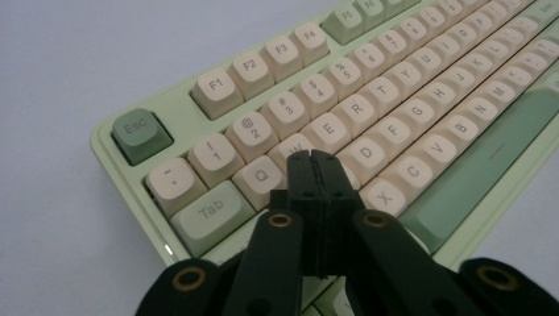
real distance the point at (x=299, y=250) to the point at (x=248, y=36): 0.178 m
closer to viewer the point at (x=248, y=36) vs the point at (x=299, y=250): the point at (x=299, y=250)
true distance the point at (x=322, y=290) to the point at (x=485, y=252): 0.095 m
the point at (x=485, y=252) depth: 0.137 m
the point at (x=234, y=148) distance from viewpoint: 0.123 m
